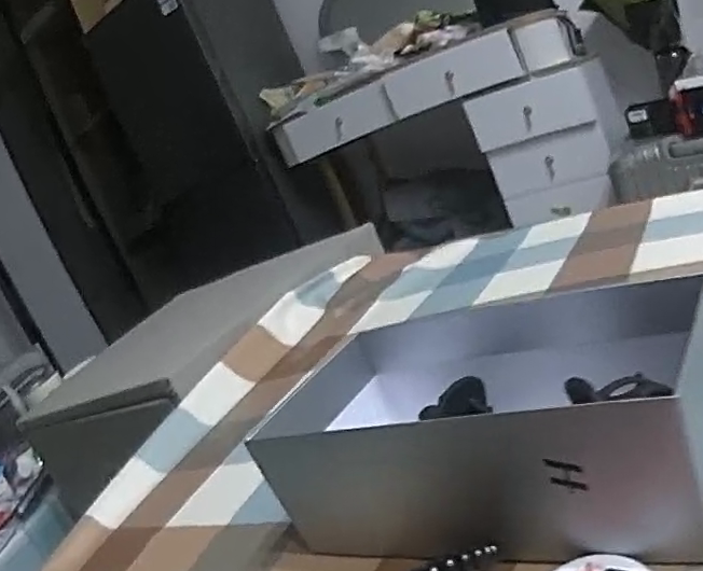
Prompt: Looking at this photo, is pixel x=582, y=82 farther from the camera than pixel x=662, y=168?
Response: yes

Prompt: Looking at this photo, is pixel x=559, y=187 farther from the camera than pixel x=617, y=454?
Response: yes

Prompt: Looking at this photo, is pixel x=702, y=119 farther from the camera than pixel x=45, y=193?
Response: no

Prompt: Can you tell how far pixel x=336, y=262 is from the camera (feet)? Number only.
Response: 2.5

